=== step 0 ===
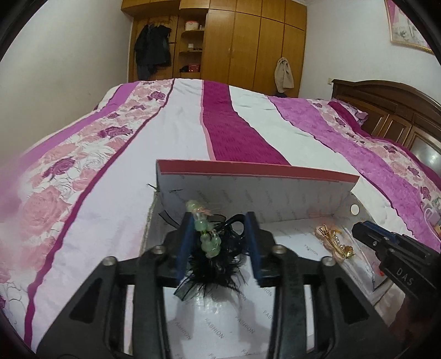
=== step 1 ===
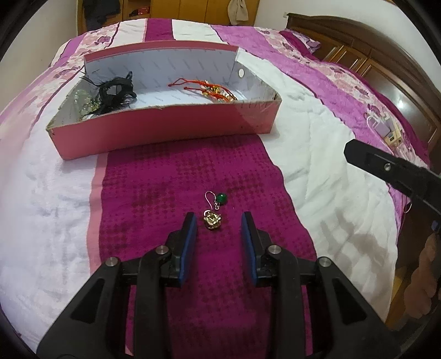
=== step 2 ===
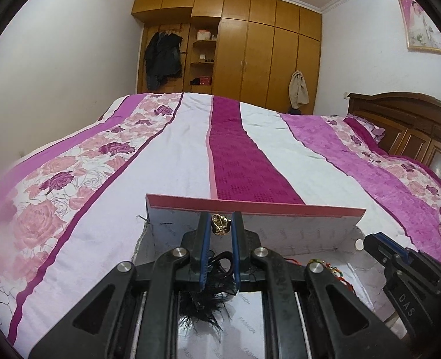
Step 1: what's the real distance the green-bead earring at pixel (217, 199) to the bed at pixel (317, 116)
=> About 28.3 cm, straight-line.
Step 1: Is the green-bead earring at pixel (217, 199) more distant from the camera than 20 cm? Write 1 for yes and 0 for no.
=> 0
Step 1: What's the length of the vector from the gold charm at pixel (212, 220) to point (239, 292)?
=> I'd say 5.8 cm.
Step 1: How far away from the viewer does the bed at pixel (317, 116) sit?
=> The camera is 28.3 cm from the bed at pixel (317, 116).
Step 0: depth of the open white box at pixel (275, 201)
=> The camera is 19.4 cm from the open white box at pixel (275, 201).
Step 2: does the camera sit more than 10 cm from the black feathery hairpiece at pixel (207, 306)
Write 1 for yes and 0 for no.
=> 1
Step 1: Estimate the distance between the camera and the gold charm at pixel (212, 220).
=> I'd estimate 12.5 cm.
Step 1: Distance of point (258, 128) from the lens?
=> Around 20.1 cm.
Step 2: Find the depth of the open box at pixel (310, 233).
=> It's roughly 19.3 cm from the lens.
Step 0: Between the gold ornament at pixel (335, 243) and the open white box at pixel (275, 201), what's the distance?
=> The distance is about 10.3 cm.
